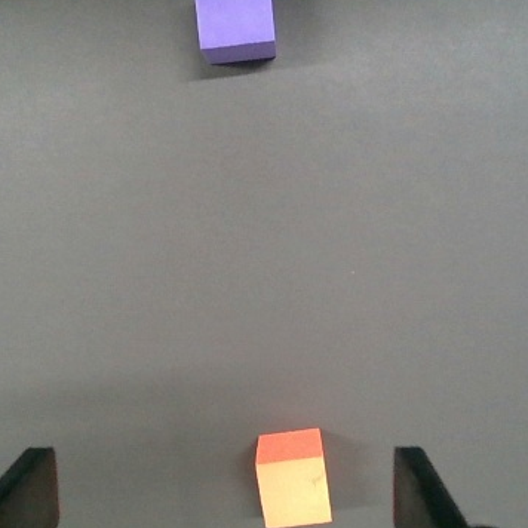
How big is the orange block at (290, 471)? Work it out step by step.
Actual span ~ 8.4 cm
Edges: (285, 432), (298, 526)
Span in the image = sqrt((298 - 285)**2 + (526 - 432)**2) = 95 px
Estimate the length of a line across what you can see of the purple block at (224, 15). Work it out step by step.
Actual span ~ 6.0 cm
Edges: (198, 18), (271, 10)
Span in the image = sqrt((271 - 198)**2 + (18 - 10)**2) = 73 px
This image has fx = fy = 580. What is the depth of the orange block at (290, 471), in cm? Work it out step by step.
Depth = focal length * actual span / span in the image = 580 * 8.4 / 95 = 51.3 cm
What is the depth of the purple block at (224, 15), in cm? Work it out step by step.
Depth = focal length * actual span / span in the image = 580 * 6.0 / 73 = 47.7 cm
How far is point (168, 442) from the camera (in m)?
0.571
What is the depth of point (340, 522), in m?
0.572
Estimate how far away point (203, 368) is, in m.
0.558
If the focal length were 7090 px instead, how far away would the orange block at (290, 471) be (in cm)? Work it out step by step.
Depth = focal length * actual span / span in the image = 7090 * 8.4 / 95 = 626.9 cm
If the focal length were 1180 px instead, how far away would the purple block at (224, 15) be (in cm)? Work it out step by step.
Depth = focal length * actual span / span in the image = 1180 * 6.0 / 73 = 97.0 cm
